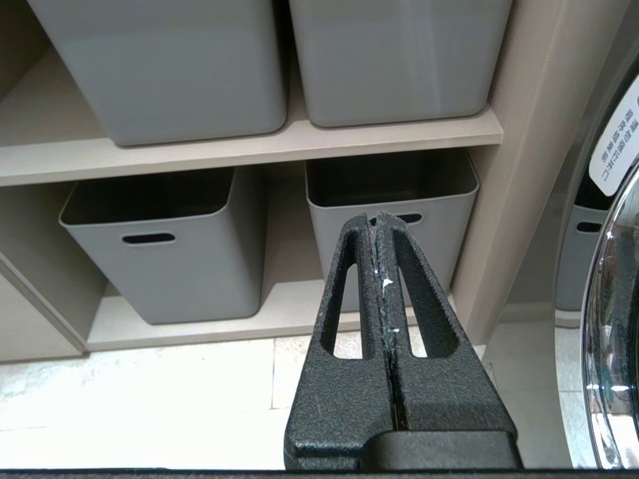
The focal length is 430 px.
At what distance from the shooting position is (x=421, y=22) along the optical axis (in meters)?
0.45

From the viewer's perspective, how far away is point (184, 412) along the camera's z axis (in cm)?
77.1

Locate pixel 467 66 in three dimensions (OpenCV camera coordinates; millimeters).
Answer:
(170, -200, 488)

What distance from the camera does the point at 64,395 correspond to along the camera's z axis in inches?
31.94

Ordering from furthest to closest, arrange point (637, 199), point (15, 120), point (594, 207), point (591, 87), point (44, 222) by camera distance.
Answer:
point (44, 222) → point (15, 120) → point (591, 87) → point (594, 207) → point (637, 199)

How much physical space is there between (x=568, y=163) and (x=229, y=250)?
19.11 inches

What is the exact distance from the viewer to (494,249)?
61.8 centimetres

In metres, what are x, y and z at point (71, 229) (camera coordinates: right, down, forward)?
(-0.358, -0.015, 0.634)

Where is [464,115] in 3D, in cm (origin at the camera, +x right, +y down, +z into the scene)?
(18.5, -15.9, 54.3)

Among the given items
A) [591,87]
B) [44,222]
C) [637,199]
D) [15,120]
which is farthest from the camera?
[44,222]

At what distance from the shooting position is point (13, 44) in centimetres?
70.6

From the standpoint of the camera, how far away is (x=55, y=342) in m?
0.80

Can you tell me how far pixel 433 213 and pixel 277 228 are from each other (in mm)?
454

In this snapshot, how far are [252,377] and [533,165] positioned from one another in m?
0.60

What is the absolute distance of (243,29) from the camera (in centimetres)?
44.8

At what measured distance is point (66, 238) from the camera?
79.6cm

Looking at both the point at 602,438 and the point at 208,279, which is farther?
the point at 208,279

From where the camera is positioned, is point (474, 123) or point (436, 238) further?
point (436, 238)

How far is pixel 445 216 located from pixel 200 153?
0.36 m

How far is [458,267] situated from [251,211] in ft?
1.29

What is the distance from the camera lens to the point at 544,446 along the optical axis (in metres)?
0.47

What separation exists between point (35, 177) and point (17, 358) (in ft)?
1.54

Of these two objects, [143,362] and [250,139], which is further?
[143,362]
